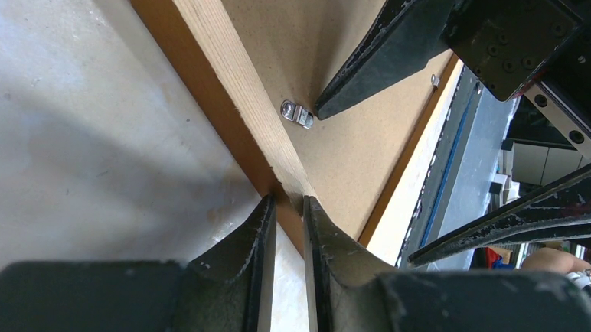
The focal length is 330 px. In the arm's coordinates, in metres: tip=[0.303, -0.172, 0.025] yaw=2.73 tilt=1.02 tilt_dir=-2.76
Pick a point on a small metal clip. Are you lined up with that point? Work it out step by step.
Small metal clip: pixel (296, 112)
Where the gripper would land if it went straight down: (289, 205)
Offset right in the image ~ 0.008 m
Offset up in the image ~ 0.041 m
Image right, in the arm's axes = (cos(yaw), sin(yaw)) = (cos(2.73), sin(2.73)) = (-0.916, 0.400)
Image up, in the arm's axes = (-sin(yaw), cos(yaw)) = (-0.400, -0.916)
Move = offset right * image right + offset up * image up = 0.008 * (-0.916, 0.400) + 0.041 * (-0.400, -0.916) = (-0.024, -0.034) m
Target = tip + move = (0.303, -0.172) + (-0.024, -0.034) = (0.279, -0.206) m
Distance to move = sqrt((-0.024)**2 + (-0.034)**2) = 0.042 m
Lined up (within 0.02 m)? 0.042 >= 0.02, so no
